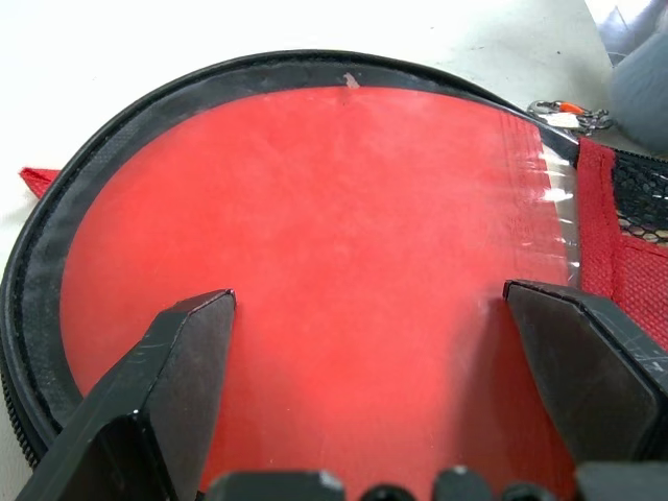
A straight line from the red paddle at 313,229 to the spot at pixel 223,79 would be 2.8in long.
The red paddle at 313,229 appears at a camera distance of 4.8in.
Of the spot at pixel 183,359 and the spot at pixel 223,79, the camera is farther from the spot at pixel 223,79.
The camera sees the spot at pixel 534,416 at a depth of 3.7in.
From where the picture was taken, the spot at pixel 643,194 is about 5.1in away.
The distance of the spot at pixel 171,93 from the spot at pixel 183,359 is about 4.3in.
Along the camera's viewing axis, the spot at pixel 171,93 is 5.7in out.
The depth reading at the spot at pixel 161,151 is 5.2in.
